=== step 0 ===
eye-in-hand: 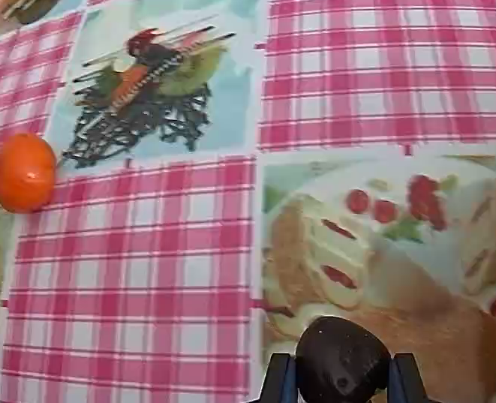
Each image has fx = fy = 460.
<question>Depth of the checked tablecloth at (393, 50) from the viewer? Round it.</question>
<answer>20 cm</answer>
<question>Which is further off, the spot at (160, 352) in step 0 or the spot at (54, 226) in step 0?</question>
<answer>the spot at (54, 226) in step 0</answer>
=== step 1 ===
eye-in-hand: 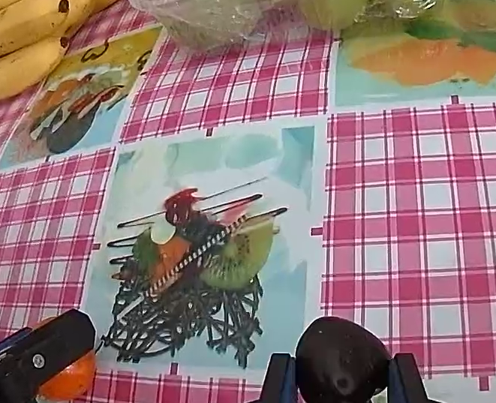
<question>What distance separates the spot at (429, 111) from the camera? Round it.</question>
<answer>20 cm</answer>
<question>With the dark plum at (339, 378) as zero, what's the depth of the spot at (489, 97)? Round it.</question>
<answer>8 cm</answer>
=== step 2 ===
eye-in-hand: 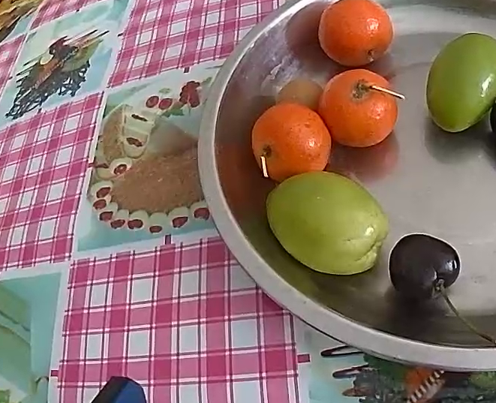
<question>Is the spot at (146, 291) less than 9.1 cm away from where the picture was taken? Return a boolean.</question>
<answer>false</answer>
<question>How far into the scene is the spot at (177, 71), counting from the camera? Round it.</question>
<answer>29 cm</answer>
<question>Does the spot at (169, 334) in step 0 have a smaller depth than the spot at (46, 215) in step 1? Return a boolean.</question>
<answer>true</answer>
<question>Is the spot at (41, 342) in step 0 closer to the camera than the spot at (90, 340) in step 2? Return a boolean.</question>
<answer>true</answer>
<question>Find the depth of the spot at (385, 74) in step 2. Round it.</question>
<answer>24 cm</answer>
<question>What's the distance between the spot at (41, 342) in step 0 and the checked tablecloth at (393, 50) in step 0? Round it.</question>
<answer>21 cm</answer>
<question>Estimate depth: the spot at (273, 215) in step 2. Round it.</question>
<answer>19 cm</answer>
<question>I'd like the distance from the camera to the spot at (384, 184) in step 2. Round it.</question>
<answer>21 cm</answer>
